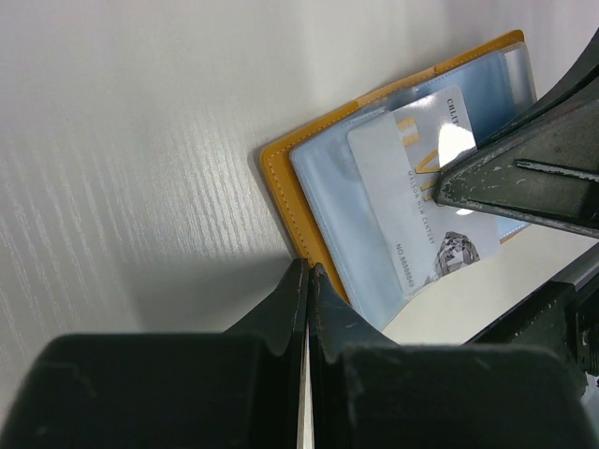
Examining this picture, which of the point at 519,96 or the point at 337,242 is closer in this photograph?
the point at 337,242

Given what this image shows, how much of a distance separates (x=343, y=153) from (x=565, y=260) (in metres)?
0.275

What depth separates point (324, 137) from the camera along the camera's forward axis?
0.142m

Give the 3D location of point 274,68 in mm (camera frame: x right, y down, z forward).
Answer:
(-11, -59, 138)

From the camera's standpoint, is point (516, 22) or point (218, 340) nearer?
point (218, 340)

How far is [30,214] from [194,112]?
57 millimetres

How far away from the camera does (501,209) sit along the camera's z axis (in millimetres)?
162

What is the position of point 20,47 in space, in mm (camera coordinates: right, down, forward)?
(-75, -47, 95)

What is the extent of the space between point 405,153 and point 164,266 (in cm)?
10.6

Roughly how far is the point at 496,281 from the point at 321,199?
0.169 meters

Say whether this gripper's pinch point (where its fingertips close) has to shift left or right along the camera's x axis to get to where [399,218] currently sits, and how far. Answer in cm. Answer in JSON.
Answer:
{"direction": "right", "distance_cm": 4.1}

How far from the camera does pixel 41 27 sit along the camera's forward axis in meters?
0.097

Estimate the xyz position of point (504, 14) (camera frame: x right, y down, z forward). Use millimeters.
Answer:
(125, -132, 227)

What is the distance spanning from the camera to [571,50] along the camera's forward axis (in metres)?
0.285

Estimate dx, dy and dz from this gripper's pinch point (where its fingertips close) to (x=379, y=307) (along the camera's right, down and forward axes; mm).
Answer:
(33, 18, 16)

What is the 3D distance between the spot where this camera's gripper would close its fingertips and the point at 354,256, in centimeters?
2.2

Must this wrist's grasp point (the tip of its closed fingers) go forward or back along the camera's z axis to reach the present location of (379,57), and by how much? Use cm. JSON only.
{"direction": "forward", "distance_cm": 1.9}

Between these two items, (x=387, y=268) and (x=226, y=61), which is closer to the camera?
(x=226, y=61)

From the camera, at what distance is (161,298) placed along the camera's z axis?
12.1 centimetres

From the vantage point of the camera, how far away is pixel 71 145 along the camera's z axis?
0.103 metres

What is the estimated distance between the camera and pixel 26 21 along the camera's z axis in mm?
95

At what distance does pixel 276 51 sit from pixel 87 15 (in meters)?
0.062

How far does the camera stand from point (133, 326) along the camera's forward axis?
0.117m

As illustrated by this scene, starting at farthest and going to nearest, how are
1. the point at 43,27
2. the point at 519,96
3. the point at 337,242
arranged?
1. the point at 519,96
2. the point at 337,242
3. the point at 43,27

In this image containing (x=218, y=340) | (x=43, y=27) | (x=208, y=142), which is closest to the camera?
(x=218, y=340)

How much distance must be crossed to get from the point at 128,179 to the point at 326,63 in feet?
0.301

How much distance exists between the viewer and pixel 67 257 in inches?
4.13
